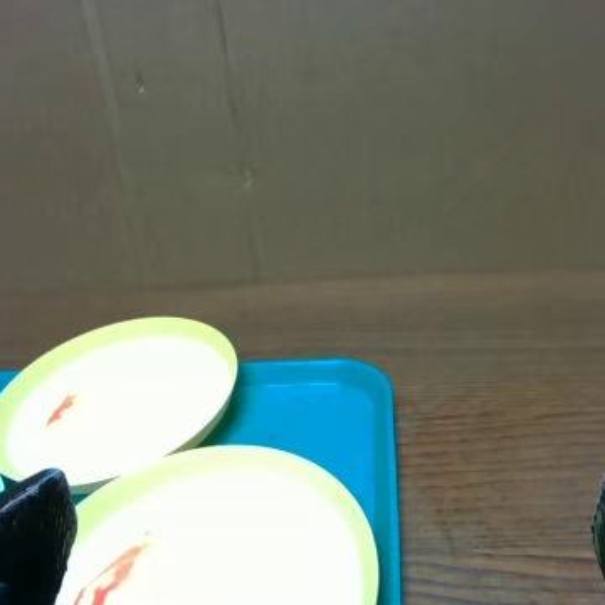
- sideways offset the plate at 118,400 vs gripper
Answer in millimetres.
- left 175 mm
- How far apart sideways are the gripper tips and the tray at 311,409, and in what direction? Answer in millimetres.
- left 17 mm
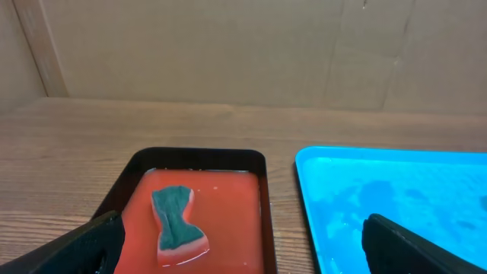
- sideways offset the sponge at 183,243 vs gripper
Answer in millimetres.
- left 58 mm
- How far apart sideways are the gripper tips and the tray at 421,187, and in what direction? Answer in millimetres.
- right 260 mm
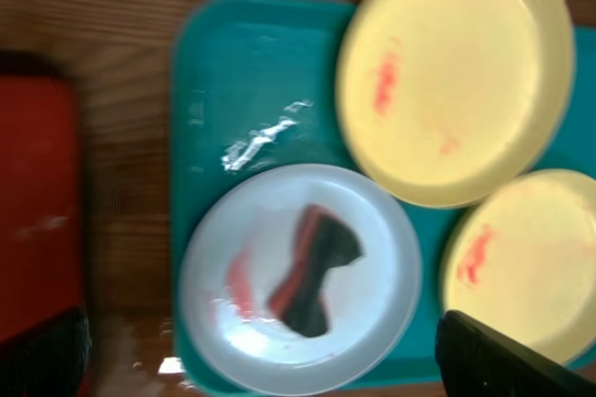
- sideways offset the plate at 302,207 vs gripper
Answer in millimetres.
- right 31 mm
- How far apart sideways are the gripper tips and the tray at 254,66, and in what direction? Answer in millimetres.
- left 6 mm
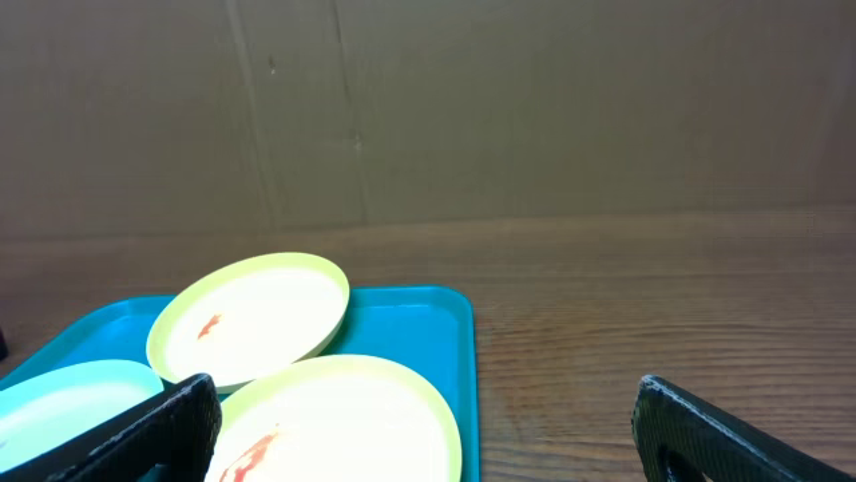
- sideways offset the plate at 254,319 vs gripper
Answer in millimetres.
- left 175 mm
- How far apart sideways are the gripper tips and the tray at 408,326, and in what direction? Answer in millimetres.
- left 17 mm
